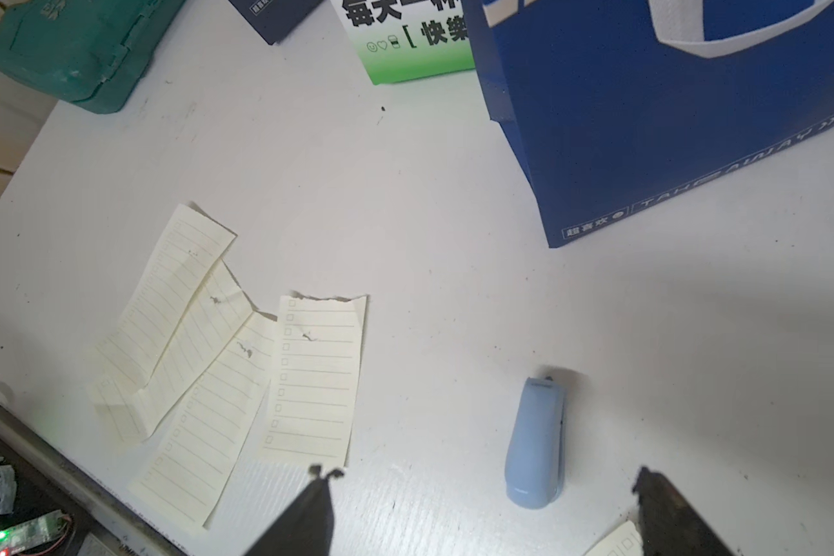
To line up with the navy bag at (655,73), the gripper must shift right.
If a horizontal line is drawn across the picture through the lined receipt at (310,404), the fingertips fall below it.
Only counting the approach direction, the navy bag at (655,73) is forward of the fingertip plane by 13.7 centimeters.
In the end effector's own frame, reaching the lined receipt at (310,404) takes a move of 11.9 centimeters to the left, 13.2 centimeters down and 16.4 centimeters forward.
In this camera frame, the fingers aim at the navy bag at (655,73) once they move up.
